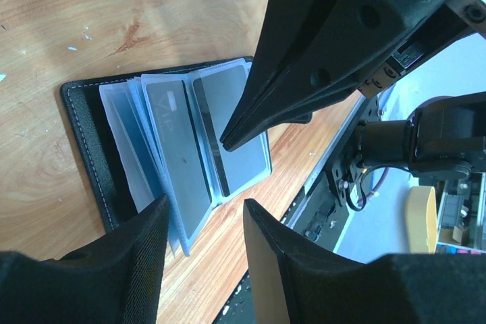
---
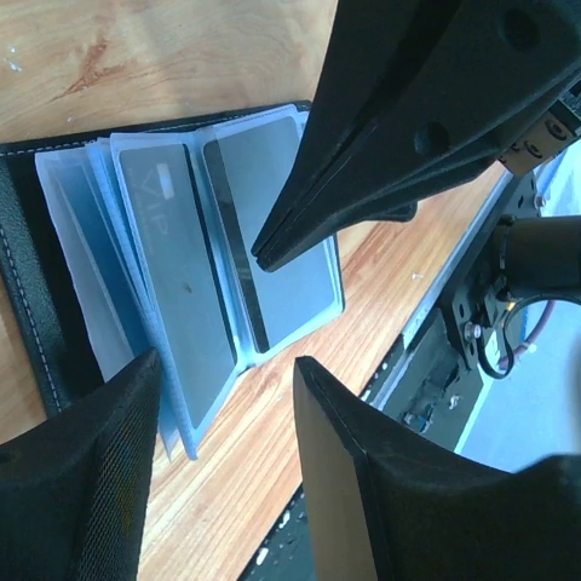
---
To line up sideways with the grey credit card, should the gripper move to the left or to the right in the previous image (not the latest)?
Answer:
left
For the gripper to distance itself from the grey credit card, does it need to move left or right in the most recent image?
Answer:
right
